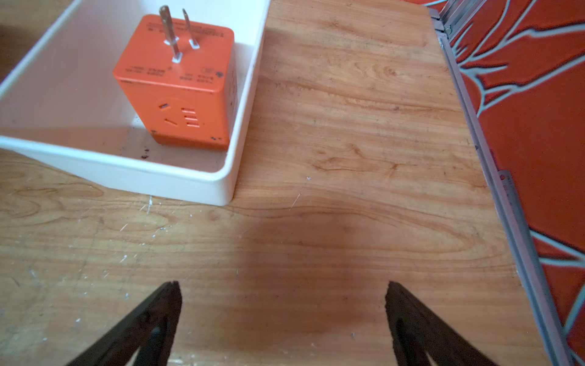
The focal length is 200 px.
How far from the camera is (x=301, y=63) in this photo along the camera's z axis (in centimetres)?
23.7

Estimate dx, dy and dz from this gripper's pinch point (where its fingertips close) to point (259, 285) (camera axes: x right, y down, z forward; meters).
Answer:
(-0.020, 0.019, 0.049)

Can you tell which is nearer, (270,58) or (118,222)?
(118,222)

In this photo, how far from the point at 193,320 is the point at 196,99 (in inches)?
5.07

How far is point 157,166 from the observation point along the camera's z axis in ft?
0.301

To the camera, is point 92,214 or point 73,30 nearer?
point 73,30

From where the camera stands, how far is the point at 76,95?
0.401ft

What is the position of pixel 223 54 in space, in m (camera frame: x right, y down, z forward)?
(-0.040, -0.074, 0.131)

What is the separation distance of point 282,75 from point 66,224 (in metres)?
0.216

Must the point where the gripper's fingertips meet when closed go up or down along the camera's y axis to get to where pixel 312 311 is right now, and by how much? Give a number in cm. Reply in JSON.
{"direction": "down", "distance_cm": 3.6}

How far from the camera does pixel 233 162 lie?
98mm

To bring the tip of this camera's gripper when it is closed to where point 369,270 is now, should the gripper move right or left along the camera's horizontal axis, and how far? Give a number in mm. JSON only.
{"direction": "right", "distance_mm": 64}

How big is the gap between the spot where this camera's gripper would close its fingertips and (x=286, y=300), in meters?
0.056

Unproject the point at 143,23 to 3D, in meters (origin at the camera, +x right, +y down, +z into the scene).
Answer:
(-0.092, -0.093, 0.131)

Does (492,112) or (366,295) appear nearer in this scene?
(366,295)

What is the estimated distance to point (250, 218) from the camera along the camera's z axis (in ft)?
0.527

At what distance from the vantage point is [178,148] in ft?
0.553

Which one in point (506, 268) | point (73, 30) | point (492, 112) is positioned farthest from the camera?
point (492, 112)

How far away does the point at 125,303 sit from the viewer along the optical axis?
0.129m

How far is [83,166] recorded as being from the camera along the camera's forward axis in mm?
103

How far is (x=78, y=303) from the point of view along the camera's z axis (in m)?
0.125

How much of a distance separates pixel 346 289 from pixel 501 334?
0.128 m

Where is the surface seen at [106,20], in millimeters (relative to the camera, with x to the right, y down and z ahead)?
(-119, -98, 135)

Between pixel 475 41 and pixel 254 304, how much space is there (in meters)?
0.479

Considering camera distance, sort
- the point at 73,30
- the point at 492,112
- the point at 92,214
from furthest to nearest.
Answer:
the point at 492,112 → the point at 92,214 → the point at 73,30

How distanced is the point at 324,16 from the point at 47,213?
13.51 inches

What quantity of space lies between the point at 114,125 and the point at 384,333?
242mm
